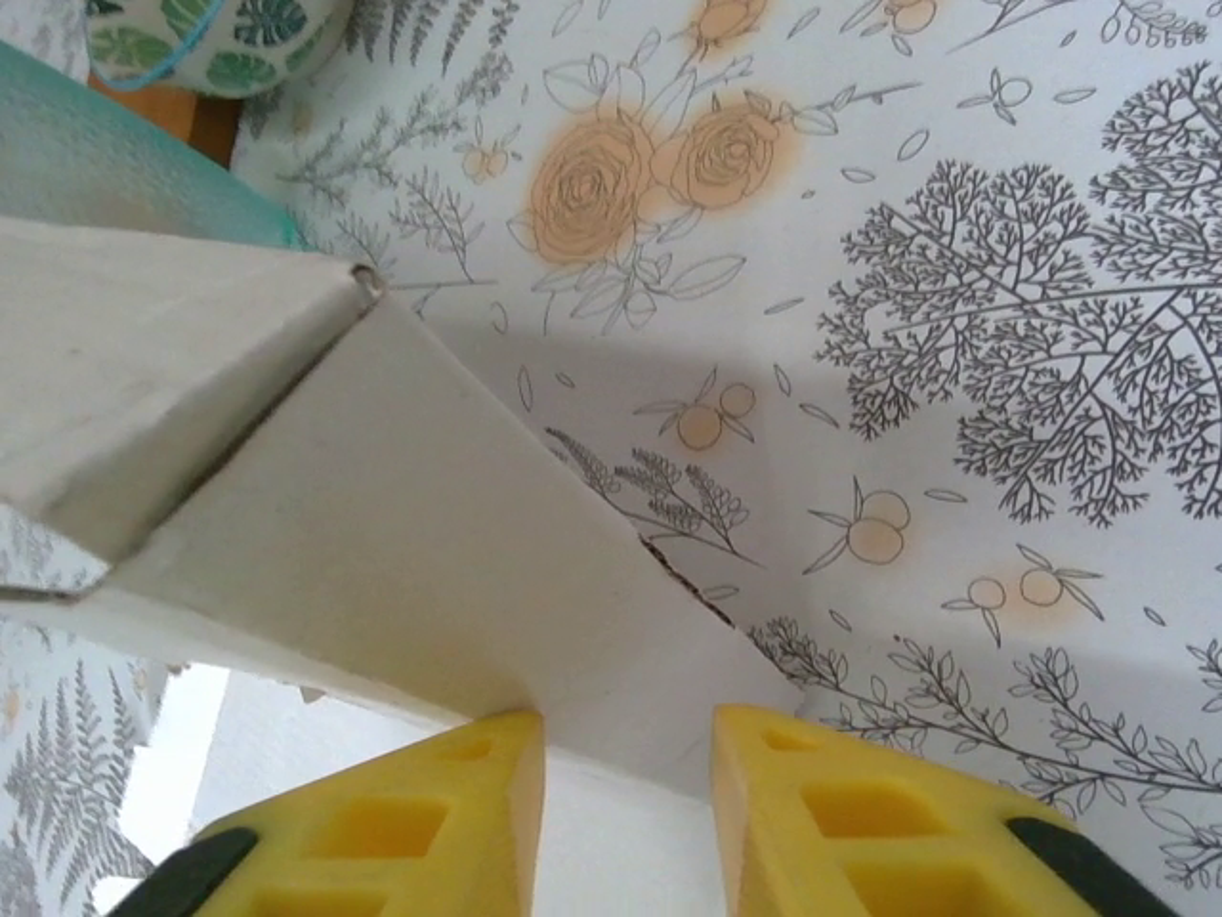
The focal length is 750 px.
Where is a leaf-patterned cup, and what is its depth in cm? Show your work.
Location: (231, 48)
Edge pixels: (90, 48), (335, 48)
Size in the image = 335 - 90 = 245 px
Physical size ≈ 8.6 cm
Depth = focal length × physical size / size in the image = 750 × 8.6 / 245 = 26.3 cm
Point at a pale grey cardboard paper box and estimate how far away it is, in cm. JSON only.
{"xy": [354, 530], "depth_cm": 7.0}
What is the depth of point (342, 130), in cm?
27.3
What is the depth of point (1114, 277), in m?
0.13
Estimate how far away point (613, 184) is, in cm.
20.0
